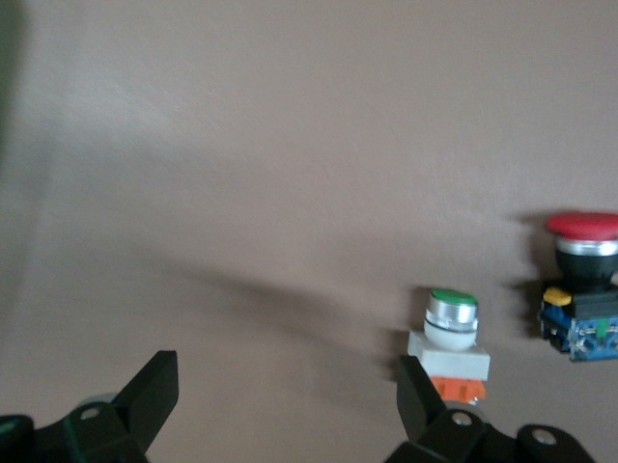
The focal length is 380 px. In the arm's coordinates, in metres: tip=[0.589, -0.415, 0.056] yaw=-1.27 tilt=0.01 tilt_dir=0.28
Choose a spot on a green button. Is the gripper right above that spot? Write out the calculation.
Green button: at (449, 296)
Going straight down, the gripper lands at: (295, 330)
Error right in the picture ≈ 0.087 m
Error up in the picture ≈ 0.023 m
Picture right, in the arm's axes = (cos(yaw), sin(yaw)) = (cos(-1.27), sin(-1.27)) = (0.296, -0.955)
Picture up, in the arm's axes = (-sin(yaw), cos(yaw)) = (0.955, 0.296)
Move = error right * picture right + error up * picture up = 0.087 * (0.296, -0.955) + 0.023 * (0.955, 0.296) = (0.048, -0.076) m
Target = tip + move = (0.589, -0.415) + (0.048, -0.076) = (0.637, -0.491) m
Length of the move = sqrt(0.048^2 + (-0.076)^2) = 0.090 m
Lined up (within 0.02 m)? 0.090 >= 0.02, so no
